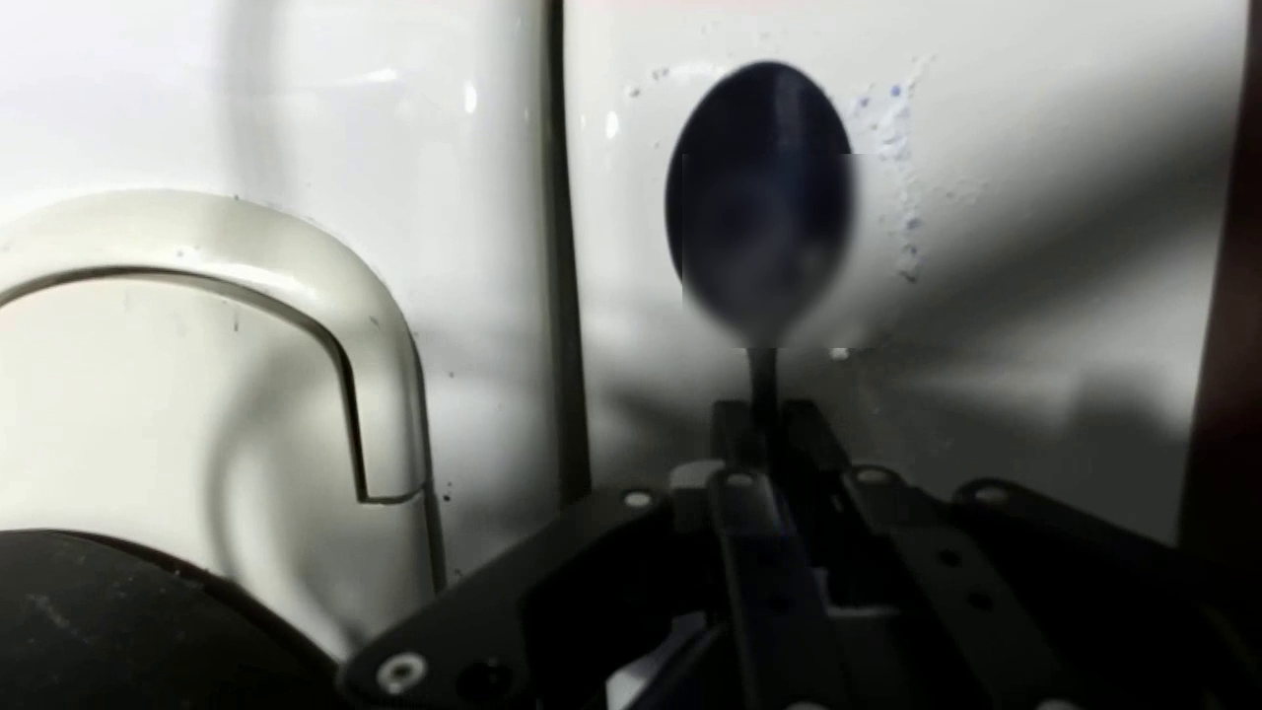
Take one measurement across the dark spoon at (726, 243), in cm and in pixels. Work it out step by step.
Actual size ≈ 3.7 cm
Endpoints: (666, 224), (830, 278)
Size in pixels = sqrt((830 - 666)^2 + (278 - 224)^2) = 173 px
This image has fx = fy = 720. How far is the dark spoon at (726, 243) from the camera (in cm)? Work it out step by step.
Distance from the camera = focal length * actual size / size in pixels = 720 * 3.7 / 173 = 15.4 cm
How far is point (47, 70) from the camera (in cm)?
15.3
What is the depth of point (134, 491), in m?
0.158
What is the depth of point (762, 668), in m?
0.075
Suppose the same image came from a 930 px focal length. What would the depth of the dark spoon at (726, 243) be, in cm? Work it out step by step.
Distance from the camera = focal length * actual size / size in pixels = 930 * 3.7 / 173 = 19.9 cm
